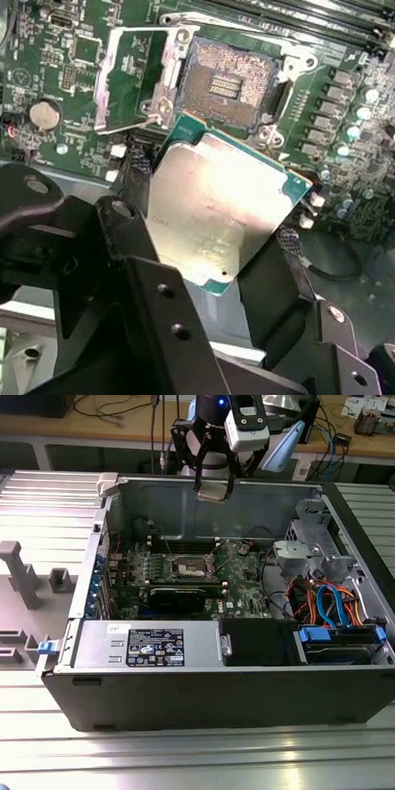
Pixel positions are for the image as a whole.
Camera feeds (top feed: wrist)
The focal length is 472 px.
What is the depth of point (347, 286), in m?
0.327
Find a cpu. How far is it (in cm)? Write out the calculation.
Pixel: (224, 211)
Edge pixels: (151, 174), (267, 241)
Size in pixels = sqrt((267 - 151)^2 + (241 - 174)^2) = 134 px
True size ≈ 4.2 cm
Distance = focal length * true size / size in pixels = 472 * 4.2 / 134 = 14.8 cm
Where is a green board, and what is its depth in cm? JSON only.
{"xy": [68, 30], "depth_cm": 29.1}
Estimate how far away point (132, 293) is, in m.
0.085
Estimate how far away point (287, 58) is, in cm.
29.4
